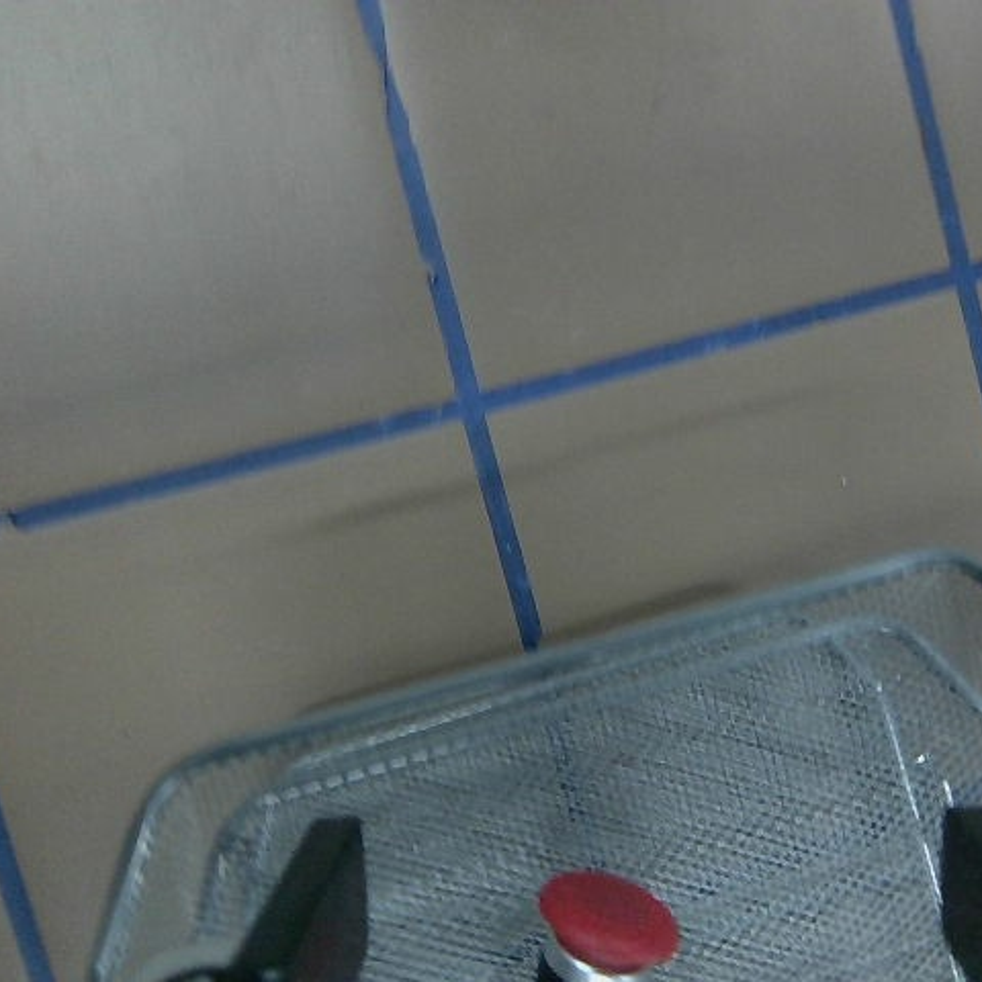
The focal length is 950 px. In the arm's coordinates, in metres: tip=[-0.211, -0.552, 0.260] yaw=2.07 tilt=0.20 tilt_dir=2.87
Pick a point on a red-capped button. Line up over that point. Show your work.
Red-capped button: pixel (606, 919)
Going straight down, the gripper lands at: (523, 643)
Offset right in the picture ≈ 0.017 m
Offset up in the picture ≈ -0.079 m
Picture right, in the arm's axes = (cos(yaw), sin(yaw)) = (cos(2.07), sin(2.07)) = (-0.479, 0.878)
Picture up, in the arm's axes = (-sin(yaw), cos(yaw)) = (-0.878, -0.479)
Move = offset right × picture right + offset up × picture up = 0.017 × (-0.479, 0.878) + (-0.079) × (-0.878, -0.479) = (0.061, 0.053) m
Goal = tip + move = (-0.211, -0.552) + (0.061, 0.053) = (-0.150, -0.499) m
Length of the move = √(0.061² + 0.053²) = 0.081 m
Lined up to begin with (within 0.02 m)? 0.081 ≥ 0.02, so no
